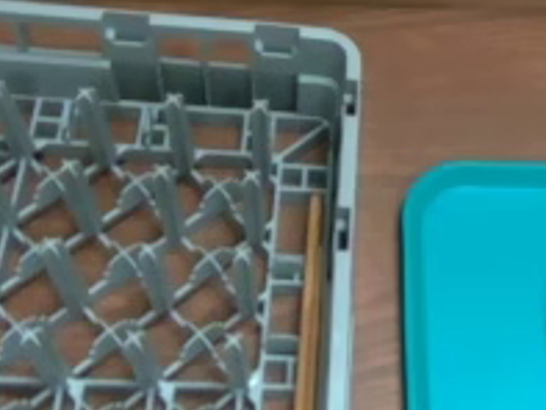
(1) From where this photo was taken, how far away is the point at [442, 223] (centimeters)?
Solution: 63.8 cm
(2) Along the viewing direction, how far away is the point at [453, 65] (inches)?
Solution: 28.1 in
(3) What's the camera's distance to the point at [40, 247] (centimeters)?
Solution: 57.5 cm
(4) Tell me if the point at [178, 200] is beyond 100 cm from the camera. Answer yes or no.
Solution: no
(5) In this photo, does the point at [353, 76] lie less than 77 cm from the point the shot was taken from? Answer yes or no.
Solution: yes
